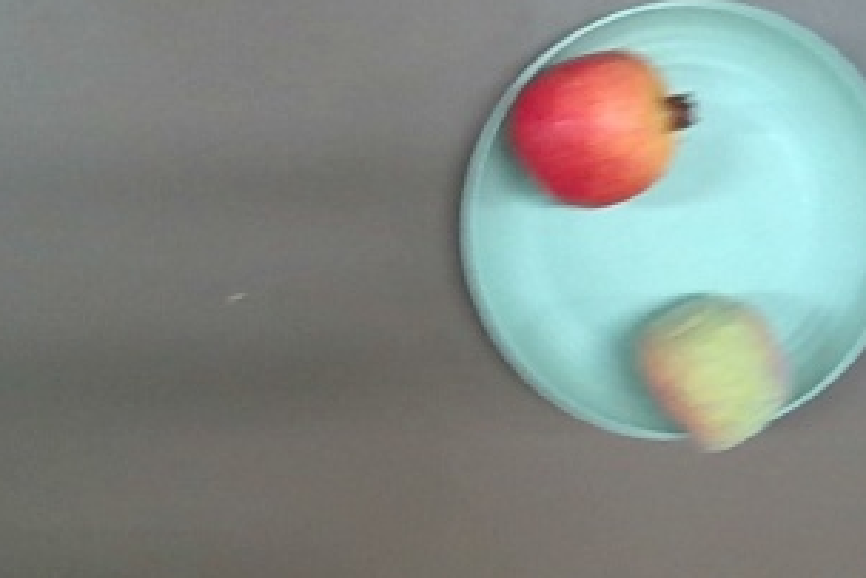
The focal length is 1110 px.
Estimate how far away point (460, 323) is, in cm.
59.5
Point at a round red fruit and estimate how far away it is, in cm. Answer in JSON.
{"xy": [591, 129], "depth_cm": 52.2}
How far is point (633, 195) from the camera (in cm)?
55.3
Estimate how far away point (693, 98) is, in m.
0.57
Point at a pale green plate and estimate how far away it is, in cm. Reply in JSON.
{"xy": [827, 197], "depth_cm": 58.1}
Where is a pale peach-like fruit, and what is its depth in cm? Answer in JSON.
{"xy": [710, 371], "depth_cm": 53.8}
